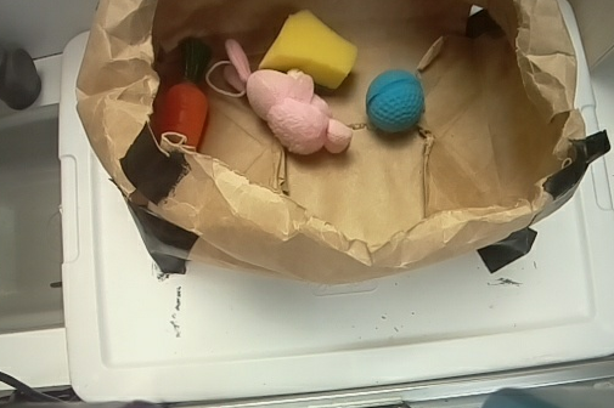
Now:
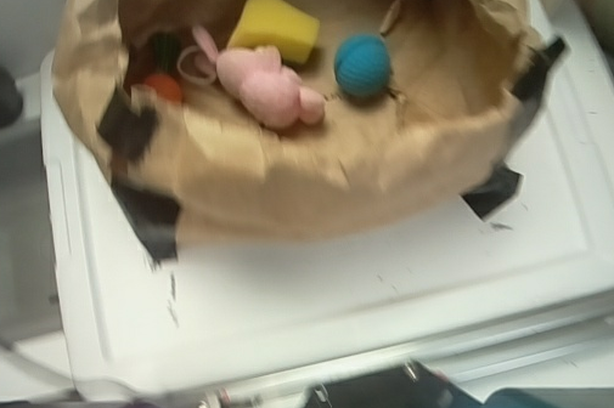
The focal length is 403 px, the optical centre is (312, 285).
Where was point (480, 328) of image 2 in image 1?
[473, 379]
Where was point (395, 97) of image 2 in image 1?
[424, 137]
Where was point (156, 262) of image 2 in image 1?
[163, 273]
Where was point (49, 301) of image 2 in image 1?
[51, 287]
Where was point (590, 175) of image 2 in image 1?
[603, 240]
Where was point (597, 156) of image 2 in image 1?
[613, 221]
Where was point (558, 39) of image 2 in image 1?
[603, 132]
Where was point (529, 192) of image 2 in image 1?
[541, 250]
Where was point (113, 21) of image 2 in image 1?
[146, 39]
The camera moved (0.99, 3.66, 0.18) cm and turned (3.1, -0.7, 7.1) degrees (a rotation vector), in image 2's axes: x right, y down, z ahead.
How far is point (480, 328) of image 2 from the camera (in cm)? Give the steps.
Same point in image 1: (473, 379)
Lens distortion: small
Without the rotation = (473, 379) rotated by (-3.1, 0.7, -7.1) degrees = (493, 381)
Parallax in y = 381 − 328 = 53 px
Pixels from centre = 381 − 285 = 96 px
Depth = (focal length × move down − pixels from centre × move ahead) / parallax = (403 × 3.66 − 96 × 0.18) / 53 = (1474.98 − 17.28) / 53 = 1457.7 / 53 = 27.5 cm
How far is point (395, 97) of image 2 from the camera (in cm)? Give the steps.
Same point in image 1: (424, 137)
Lens distortion: small
Without the rotation = (424, 137) rotated by (-3.1, 0.7, -7.1) degrees = (410, 148)
Parallax in y = 148 − 97 = 51 px
Pixels from centre = 148 − 285 = -137 px
Depth = (focal length × move down − pixels from centre × move ahead) / parallax = (403 × 3.66 − (-137) × 0.18) / 51 = (1474.98 − (-24.66)) / 51 = 1499.64 / 51 = 29.4 cm
